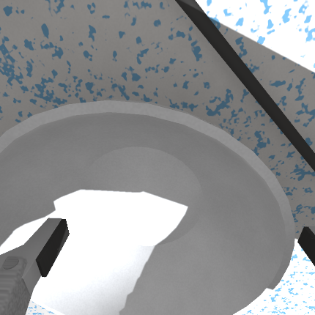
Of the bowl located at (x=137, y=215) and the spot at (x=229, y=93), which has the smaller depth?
the spot at (x=229, y=93)
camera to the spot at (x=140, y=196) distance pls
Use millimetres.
111 mm
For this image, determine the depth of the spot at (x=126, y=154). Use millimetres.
101 mm
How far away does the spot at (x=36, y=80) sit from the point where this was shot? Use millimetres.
93 mm
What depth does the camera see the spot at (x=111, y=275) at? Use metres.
0.122 m
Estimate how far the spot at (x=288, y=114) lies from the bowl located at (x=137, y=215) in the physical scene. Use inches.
3.5 in
